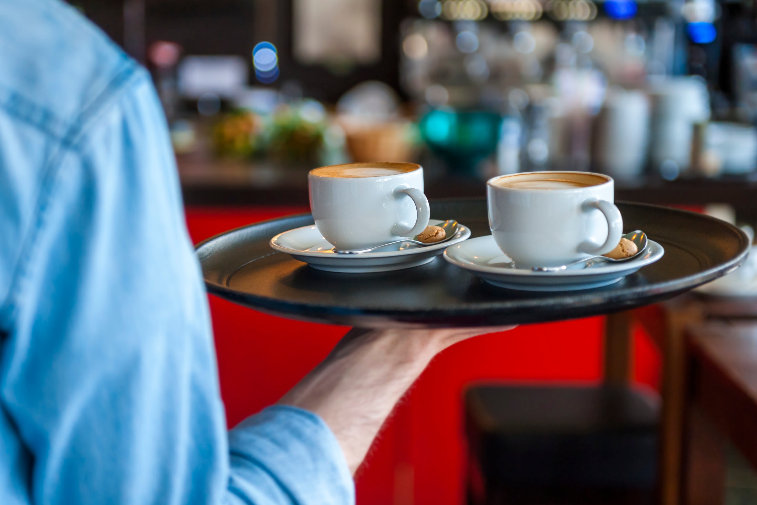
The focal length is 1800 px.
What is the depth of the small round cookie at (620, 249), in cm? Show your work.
Endpoints: (602, 256), (637, 248)
Physical size: about 2.7 cm
Size in the image = sqrt((637 - 602)^2 + (256 - 248)^2) = 36 px
Distance from the camera = focal length * physical size / size in the image = 1800 * 2.7 / 36 = 135.0 cm
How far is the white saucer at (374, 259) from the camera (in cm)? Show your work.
Endpoints: (269, 244), (470, 236)
Physical size: about 15.2 cm
Size in the image = sqrt((470 - 269)^2 + (244 - 236)^2) = 201 px
Distance from the camera = focal length * physical size / size in the image = 1800 * 15.2 / 201 = 136.1 cm
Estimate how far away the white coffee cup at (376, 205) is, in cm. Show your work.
Endpoints: (310, 205), (429, 205)
Physical size: about 9.2 cm
Size in the image = 429 - 310 = 119 px
Distance from the camera = focal length * physical size / size in the image = 1800 * 9.2 / 119 = 139.2 cm
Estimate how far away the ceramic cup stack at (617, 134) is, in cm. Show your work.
Endpoints: (625, 89), (616, 179)
Physical size: about 14.0 cm
Size in the image = sqrt((625 - 616)^2 + (179 - 89)^2) = 90 px
Distance from the camera = focal length * physical size / size in the image = 1800 * 14.0 / 90 = 280.0 cm
